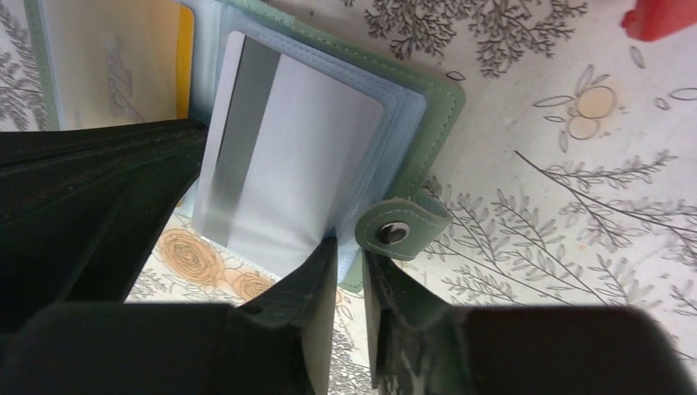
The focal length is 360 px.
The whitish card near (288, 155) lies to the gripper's left.
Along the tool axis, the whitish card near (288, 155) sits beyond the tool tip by 1.1 cm.
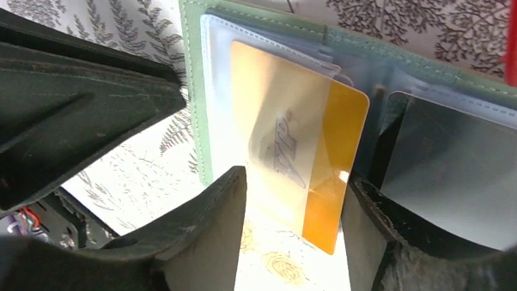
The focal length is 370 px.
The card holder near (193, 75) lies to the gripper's left.
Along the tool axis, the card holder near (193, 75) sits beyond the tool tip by 3.9 cm.
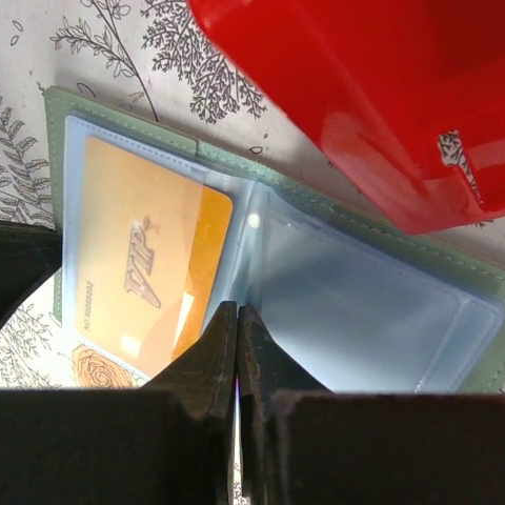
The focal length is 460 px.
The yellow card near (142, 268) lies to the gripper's left.
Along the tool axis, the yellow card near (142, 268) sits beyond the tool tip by 1.9 cm.
